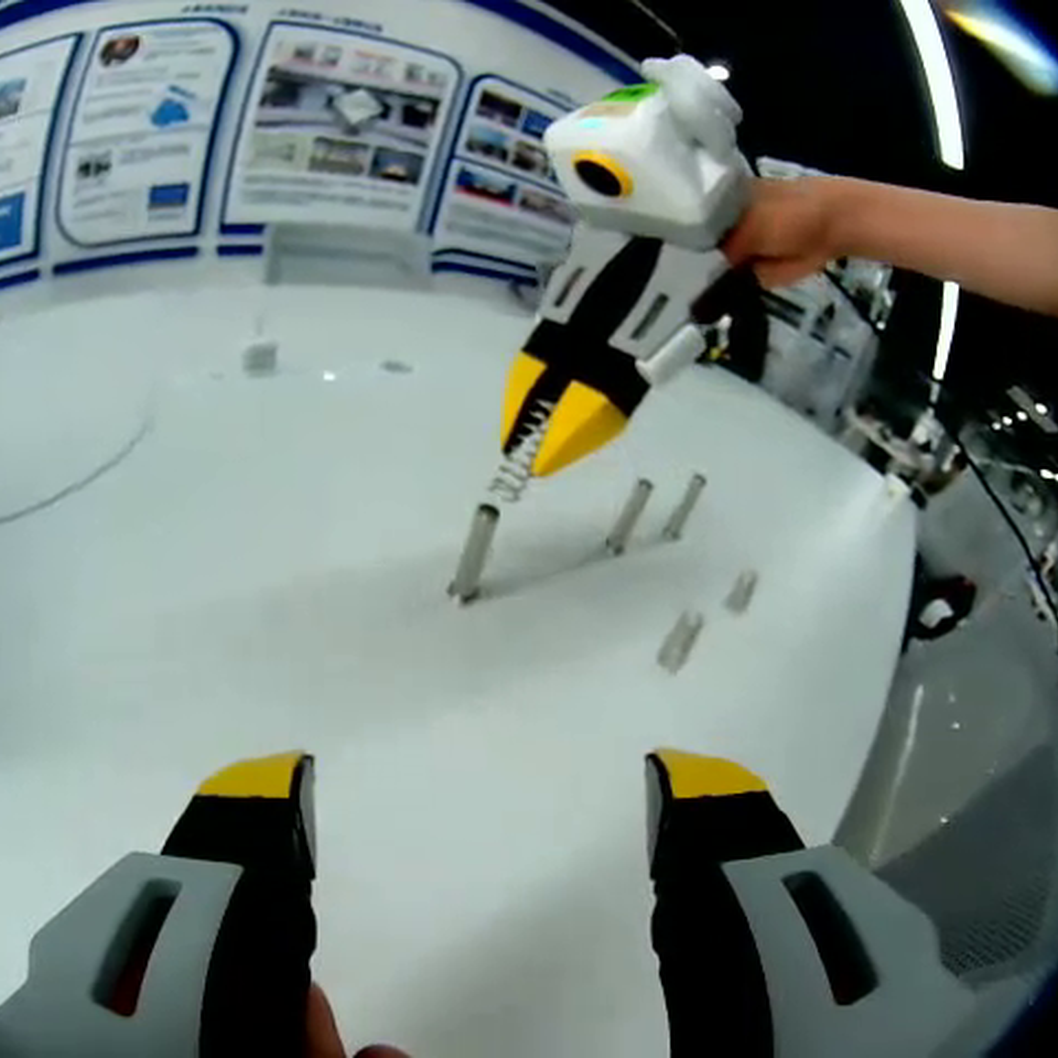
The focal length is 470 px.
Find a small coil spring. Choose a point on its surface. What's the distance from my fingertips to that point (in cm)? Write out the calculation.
Where the fingertips would meet: pixel (486, 758), depth ≈ 11.6 cm
Small coil spring: pixel (512, 479), depth ≈ 21.4 cm
Forward = object depth - fingertip depth = 21.4 - 11.6 = 9.8 cm
Right of the fingertips ≈ 1.4 cm
Down from the fingertips ≈ -8.6 cm
Straight-line distance = √(forward² + right² + down²) = √(9.8² + 1.4² + (-8.6)²) = 13.1 cm
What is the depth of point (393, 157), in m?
1.578
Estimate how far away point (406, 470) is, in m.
0.341
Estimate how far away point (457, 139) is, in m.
1.634
